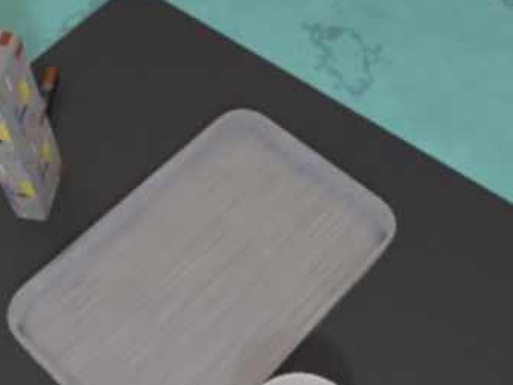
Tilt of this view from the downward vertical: 32°
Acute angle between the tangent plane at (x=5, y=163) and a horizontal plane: 90°
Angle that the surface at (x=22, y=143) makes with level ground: 89°
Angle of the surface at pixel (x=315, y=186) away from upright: 89°
